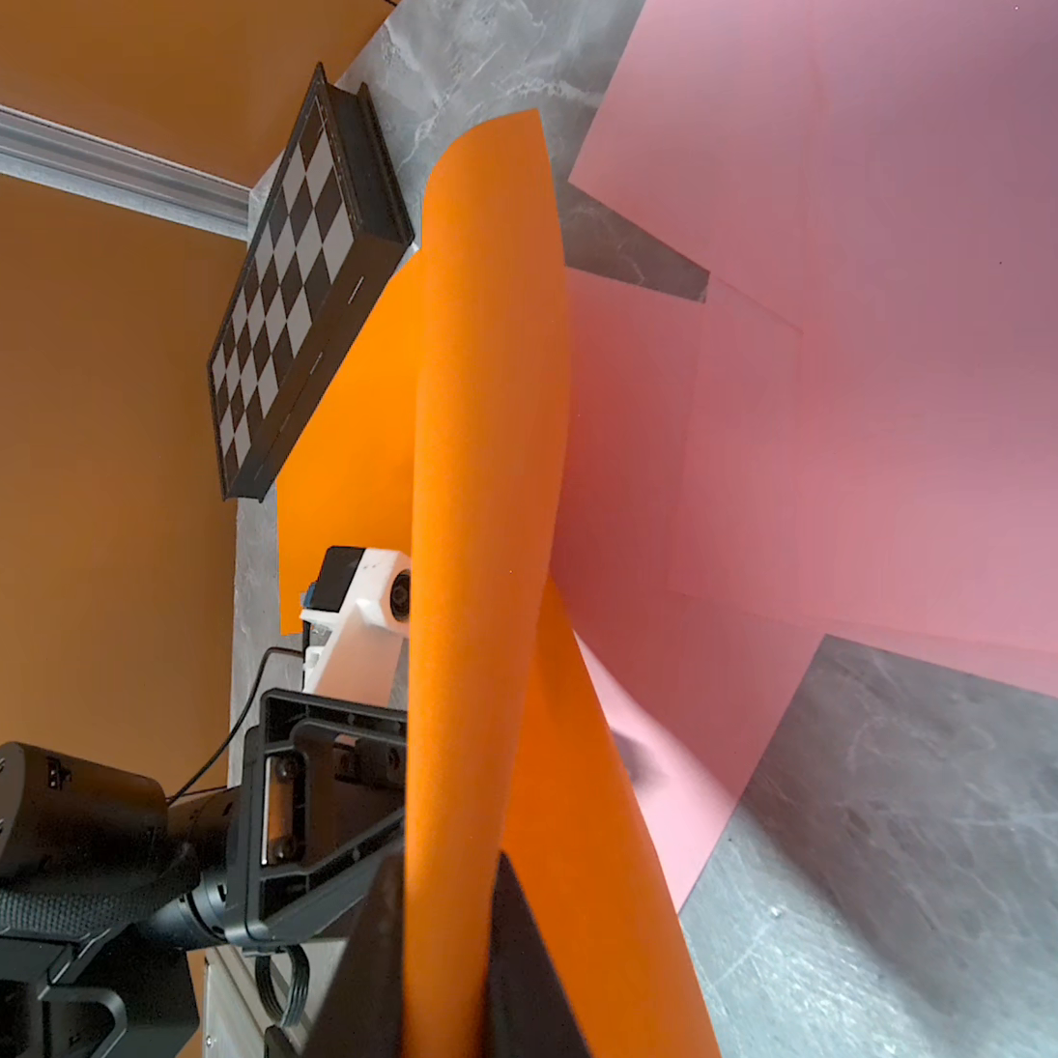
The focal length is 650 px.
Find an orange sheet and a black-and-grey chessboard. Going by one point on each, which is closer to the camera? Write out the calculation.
Orange sheet: at (427, 459), depth ≈ 8.0 cm
Black-and-grey chessboard: at (330, 242), depth ≈ 44.5 cm
Compare the depths: 8.0 < 44.5
Closer to the camera: orange sheet
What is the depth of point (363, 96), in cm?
49.3
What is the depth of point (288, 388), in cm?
51.6
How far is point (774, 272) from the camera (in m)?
0.23
